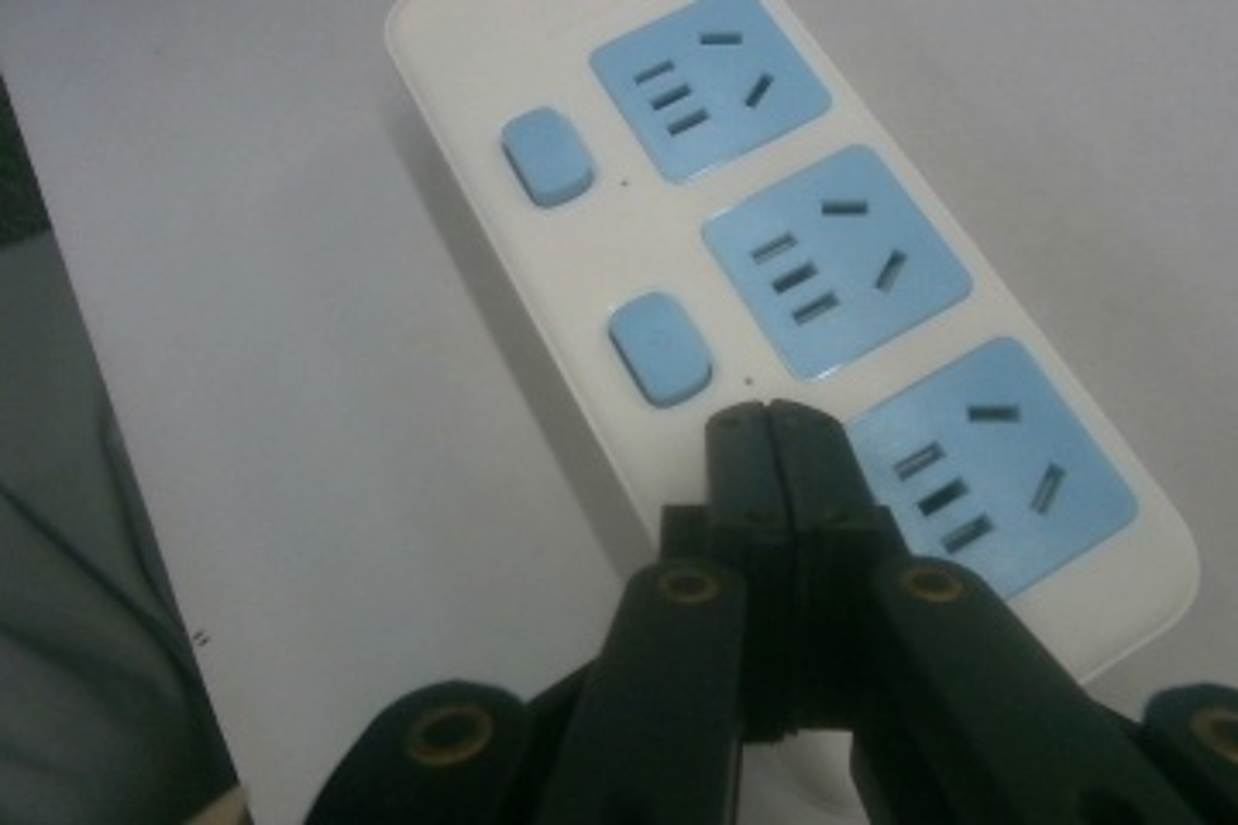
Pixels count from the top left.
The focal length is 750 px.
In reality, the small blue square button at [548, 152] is 1.2 centimeters wide.
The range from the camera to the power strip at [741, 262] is 12.2 centimeters.
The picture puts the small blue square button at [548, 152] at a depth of 12.7 centimeters.
